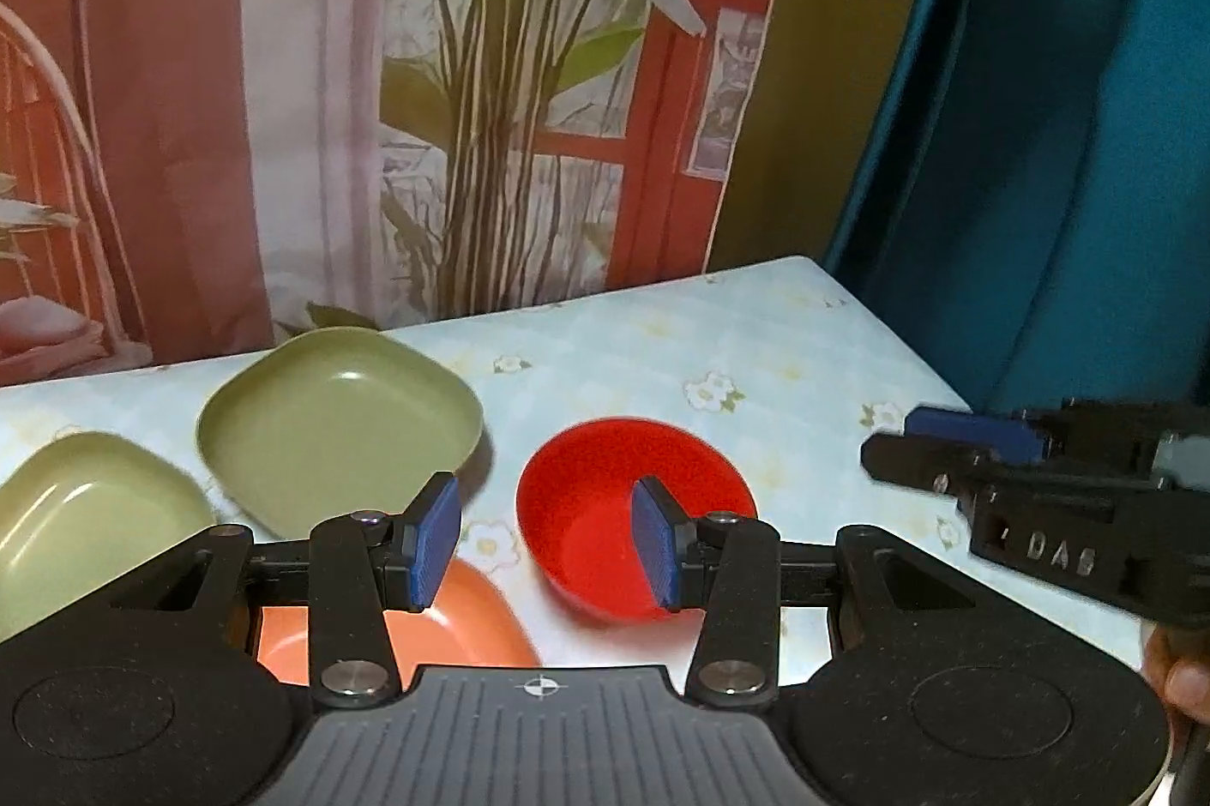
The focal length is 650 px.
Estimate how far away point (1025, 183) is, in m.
0.38
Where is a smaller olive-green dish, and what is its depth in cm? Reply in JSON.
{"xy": [74, 528], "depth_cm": 27.1}
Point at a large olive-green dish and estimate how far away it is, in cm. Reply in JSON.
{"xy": [340, 417], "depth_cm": 36.7}
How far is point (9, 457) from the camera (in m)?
0.30
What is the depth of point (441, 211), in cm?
47.2
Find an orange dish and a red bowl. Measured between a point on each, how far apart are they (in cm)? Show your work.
Orange dish: pixel (478, 623), depth ≈ 26.9 cm
Red bowl: pixel (598, 493), depth ≈ 33.7 cm
Offset across the image ≈ 7.5 cm
Depth offset = 33.7 - 26.9 = 6.8 cm
Total distance = √(offset across the image² + depth offset²) = √(7.5² + 6.8²) = 10.1 cm
